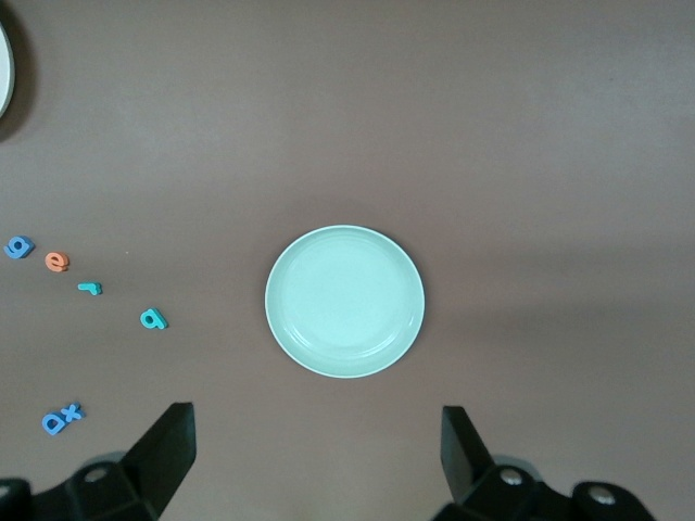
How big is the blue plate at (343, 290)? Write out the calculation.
Real size ≈ 19.7 cm
Edge pixels: (265, 301), (424, 301)
Size in pixels = 424 − 265 = 159 px
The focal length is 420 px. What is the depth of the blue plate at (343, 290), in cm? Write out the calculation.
Distance from the camera = focal length × real size ÷ size in pixels = 420 × 19.7 ÷ 159 = 52.0 cm
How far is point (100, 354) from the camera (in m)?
0.585
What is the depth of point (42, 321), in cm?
57.9
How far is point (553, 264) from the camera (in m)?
0.520
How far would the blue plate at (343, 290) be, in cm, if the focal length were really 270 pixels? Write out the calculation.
Distance from the camera = focal length × real size ÷ size in pixels = 270 × 19.7 ÷ 159 = 33.5 cm
